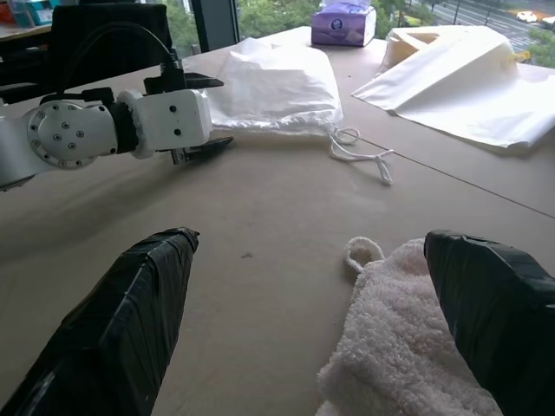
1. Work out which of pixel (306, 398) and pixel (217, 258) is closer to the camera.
Pixel (306, 398)
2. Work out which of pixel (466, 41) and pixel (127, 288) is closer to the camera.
Pixel (127, 288)
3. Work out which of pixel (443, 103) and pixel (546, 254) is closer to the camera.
Pixel (546, 254)
